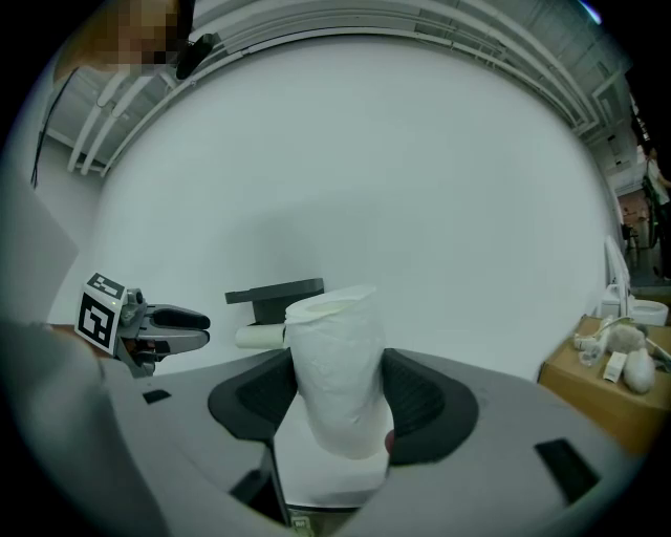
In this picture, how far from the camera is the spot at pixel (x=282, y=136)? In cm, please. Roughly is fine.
about 36 centimeters
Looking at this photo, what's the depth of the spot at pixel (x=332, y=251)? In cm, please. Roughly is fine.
about 33 centimeters
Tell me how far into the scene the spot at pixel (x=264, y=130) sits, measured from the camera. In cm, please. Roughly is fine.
about 37 centimeters
